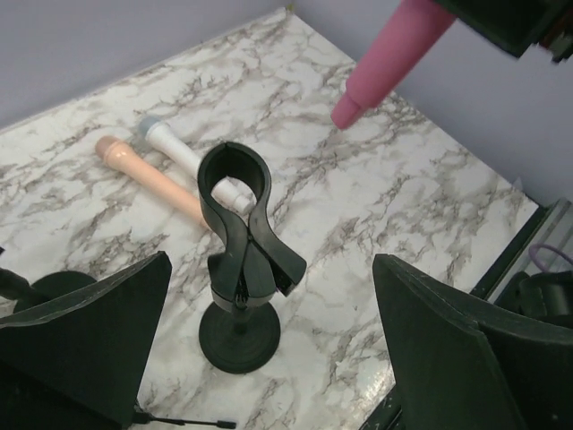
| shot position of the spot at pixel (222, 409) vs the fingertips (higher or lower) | lower |
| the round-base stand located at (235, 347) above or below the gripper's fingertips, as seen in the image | below |
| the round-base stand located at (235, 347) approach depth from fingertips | 8.4 centimeters |
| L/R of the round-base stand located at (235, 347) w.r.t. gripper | left |
